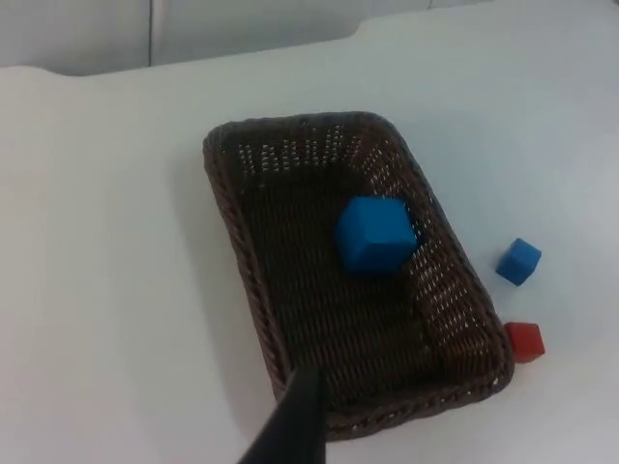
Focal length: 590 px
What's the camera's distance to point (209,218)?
550 mm
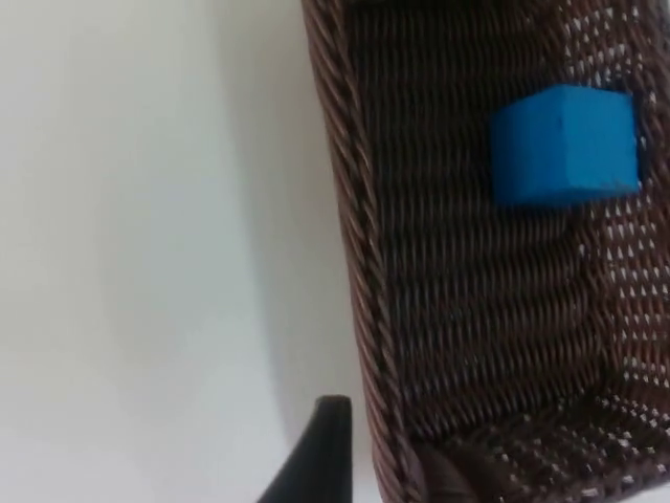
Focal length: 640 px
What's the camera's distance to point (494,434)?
321 mm
